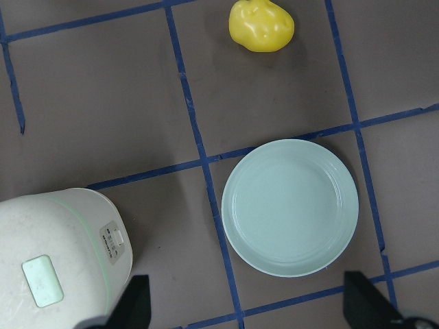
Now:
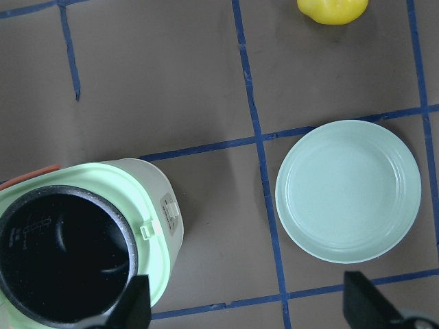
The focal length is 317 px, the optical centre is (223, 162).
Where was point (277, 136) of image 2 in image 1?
[221, 157]
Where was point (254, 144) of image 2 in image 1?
[200, 167]
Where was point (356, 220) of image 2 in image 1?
[301, 234]
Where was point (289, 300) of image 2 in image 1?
[244, 318]
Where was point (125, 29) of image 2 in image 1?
[68, 63]
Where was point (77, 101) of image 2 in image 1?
[22, 134]
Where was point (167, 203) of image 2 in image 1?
[110, 231]
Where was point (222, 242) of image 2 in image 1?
[174, 265]
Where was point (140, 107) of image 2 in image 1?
[86, 137]
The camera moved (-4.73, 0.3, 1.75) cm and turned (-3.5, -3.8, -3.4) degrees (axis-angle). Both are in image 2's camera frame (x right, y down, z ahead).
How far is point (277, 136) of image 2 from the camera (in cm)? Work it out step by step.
In image 1: (221, 157)
Lens distortion: small
With the camera's turn undone = (221, 157) rotated by (3.5, 3.8, 3.4) degrees = (243, 138)
Parallax in x = 243 - 277 = -34 px
Pixels from centre = 243 - 223 = 20 px
Depth = (focal length * move right - pixels from centre * move ahead) / parallax = (317 * (-4.73) - 20 * 1.75) / (-34) = (-1499.41 - 35) / (-34) = -1534.41 / (-34) = 45.1 cm
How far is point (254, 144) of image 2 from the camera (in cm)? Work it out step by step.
In image 1: (200, 167)
Lens distortion: small
With the camera's turn undone = (200, 167) rotated by (3.5, 3.8, 3.4) degrees = (221, 147)
Parallax in x = 221 - 254 = -33 px
Pixels from centre = 221 - 223 = -2 px
Depth = (focal length * move right - pixels from centre * move ahead) / parallax = (317 * (-4.73) - (-2) * 1.75) / (-33) = (-1499.41 - (-3.5)) / (-33) = -1495.91 / (-33) = 45.3 cm
